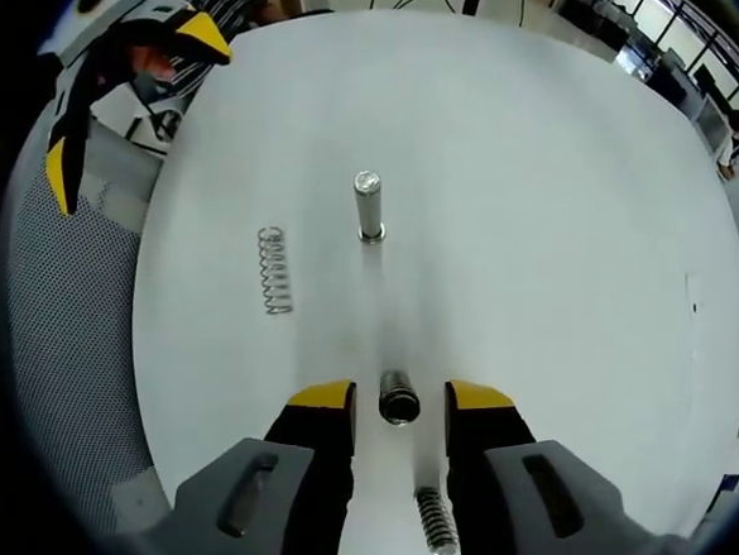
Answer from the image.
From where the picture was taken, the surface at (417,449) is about 13 centimetres away.
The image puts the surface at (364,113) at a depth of 19 centimetres.
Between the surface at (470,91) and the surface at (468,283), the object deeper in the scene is the surface at (470,91).
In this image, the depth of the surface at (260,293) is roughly 16 centimetres.
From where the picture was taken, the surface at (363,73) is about 20 centimetres away.
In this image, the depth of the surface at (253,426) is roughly 14 centimetres.
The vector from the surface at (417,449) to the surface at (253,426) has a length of 10 centimetres.
